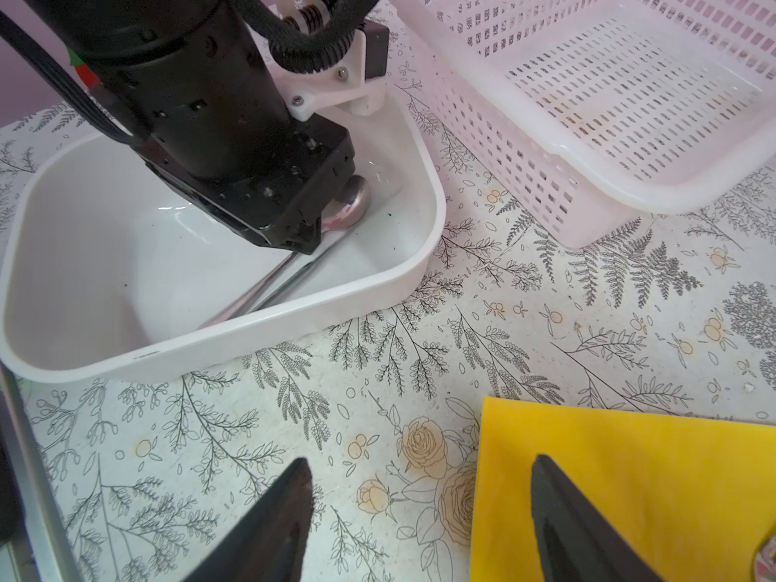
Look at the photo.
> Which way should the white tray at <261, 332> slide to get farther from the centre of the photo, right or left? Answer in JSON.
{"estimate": "left"}
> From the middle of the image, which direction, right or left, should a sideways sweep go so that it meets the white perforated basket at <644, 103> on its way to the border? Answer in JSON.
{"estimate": "right"}
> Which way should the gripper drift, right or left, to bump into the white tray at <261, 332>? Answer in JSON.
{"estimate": "left"}
